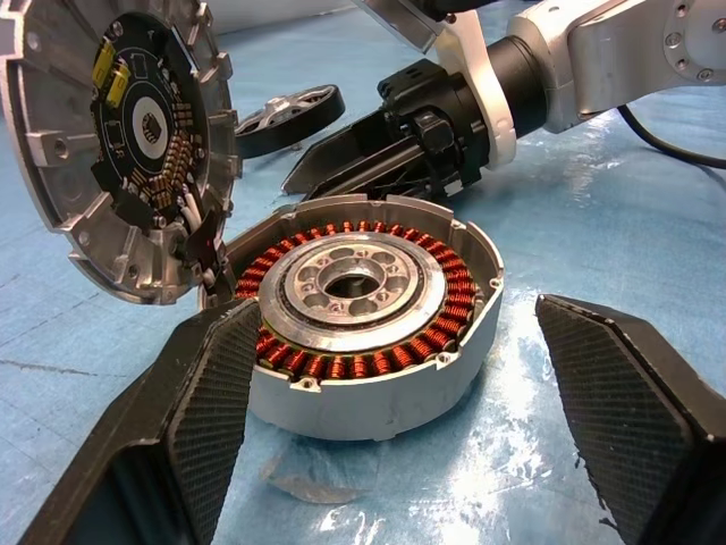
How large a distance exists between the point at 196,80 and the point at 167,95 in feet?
0.044

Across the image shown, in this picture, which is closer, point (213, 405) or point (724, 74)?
point (213, 405)

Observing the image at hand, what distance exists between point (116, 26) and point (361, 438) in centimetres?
11.1

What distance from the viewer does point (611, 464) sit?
7.5 cm

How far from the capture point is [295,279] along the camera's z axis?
0.141 metres

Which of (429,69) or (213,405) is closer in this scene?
(213,405)

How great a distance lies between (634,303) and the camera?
0.536ft

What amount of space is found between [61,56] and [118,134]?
2.3 cm

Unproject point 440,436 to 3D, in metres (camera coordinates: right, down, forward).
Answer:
(0.021, 0.046, 0.124)

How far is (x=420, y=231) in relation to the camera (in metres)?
0.168

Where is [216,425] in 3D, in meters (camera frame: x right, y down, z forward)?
(-0.025, 0.025, 0.074)

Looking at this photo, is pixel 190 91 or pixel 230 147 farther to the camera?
pixel 230 147

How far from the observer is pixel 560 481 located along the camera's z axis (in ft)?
0.368

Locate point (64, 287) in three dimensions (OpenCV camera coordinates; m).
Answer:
(-0.125, 0.006, 0.182)

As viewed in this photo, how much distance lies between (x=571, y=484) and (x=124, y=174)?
0.133 meters

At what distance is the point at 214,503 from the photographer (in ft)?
0.238

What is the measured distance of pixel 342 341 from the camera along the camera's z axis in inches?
4.77

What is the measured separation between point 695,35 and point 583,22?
47mm

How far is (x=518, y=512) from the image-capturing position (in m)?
0.107

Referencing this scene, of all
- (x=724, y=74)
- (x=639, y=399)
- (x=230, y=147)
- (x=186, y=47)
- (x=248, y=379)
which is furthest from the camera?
(x=724, y=74)

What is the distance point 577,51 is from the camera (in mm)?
193

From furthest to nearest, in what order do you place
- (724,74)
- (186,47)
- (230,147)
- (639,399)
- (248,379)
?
(724,74) > (230,147) > (186,47) > (248,379) > (639,399)

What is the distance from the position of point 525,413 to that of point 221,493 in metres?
0.089
